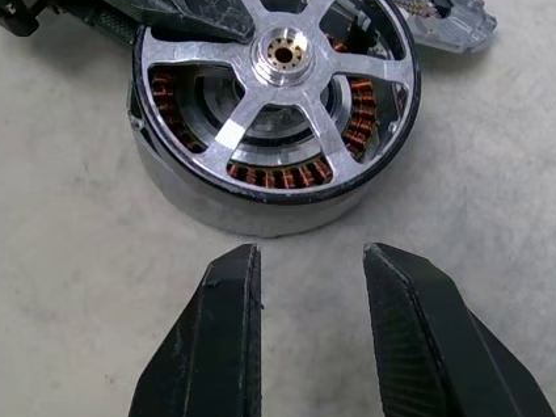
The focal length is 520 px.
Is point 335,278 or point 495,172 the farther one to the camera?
point 495,172

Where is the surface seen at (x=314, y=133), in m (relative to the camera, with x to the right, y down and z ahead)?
(0.011, -0.023, 0.157)

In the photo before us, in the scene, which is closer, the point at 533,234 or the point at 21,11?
the point at 21,11

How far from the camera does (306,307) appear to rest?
0.538 ft

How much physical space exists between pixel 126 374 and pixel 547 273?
0.467ft

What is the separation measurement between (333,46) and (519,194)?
0.09m

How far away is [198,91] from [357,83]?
2.14 inches

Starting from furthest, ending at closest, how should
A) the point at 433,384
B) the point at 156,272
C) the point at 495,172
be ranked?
the point at 495,172 > the point at 156,272 > the point at 433,384

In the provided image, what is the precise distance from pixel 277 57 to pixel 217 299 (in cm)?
10.1

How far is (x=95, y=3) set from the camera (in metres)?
0.16

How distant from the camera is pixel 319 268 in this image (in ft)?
0.56

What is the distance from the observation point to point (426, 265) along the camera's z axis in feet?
0.29

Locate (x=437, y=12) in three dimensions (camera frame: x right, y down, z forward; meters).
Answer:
(0.065, -0.080, 0.213)

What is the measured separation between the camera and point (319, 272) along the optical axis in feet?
0.56

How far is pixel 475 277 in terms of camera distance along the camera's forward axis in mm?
176

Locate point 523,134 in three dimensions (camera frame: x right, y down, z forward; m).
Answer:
(0.097, -0.029, 0.207)

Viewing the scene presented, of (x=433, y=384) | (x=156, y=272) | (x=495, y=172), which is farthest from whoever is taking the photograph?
(x=495, y=172)

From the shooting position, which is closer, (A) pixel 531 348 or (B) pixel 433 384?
(B) pixel 433 384

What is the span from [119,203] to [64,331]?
0.148ft

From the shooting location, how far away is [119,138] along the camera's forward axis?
0.604 feet

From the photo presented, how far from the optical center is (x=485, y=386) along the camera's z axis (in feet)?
0.21

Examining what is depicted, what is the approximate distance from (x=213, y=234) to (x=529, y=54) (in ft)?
0.53

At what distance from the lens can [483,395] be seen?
0.06 metres
